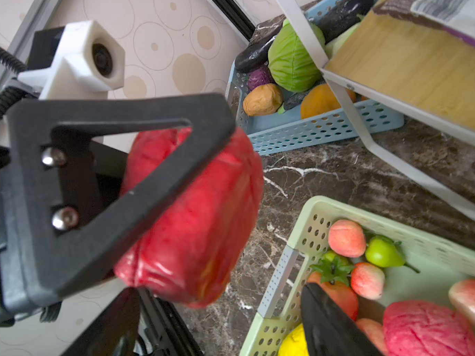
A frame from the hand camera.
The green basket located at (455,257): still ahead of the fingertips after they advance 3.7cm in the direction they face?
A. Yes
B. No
A
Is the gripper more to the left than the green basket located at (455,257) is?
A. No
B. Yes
B
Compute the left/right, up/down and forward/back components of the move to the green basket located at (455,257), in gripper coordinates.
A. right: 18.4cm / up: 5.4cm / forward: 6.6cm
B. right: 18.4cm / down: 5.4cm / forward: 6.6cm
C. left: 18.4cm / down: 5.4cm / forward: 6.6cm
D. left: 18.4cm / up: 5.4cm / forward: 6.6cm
B
